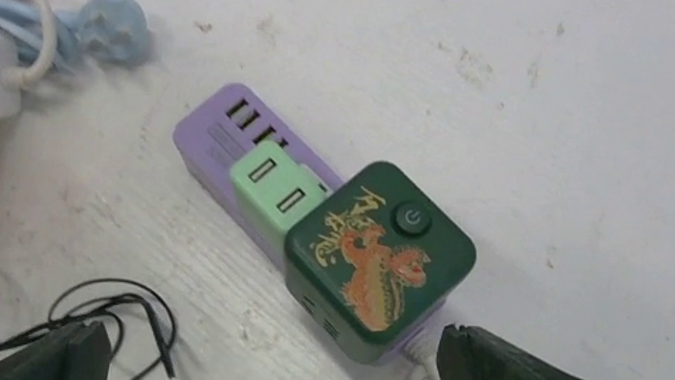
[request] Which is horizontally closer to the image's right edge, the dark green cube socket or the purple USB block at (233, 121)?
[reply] The dark green cube socket.
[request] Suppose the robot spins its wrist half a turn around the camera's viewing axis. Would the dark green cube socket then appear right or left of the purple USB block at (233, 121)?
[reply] Left.
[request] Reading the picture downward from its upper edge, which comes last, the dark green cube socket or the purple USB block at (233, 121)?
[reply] The dark green cube socket.
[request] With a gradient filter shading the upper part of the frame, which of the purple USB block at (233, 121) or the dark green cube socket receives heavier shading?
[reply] The purple USB block.
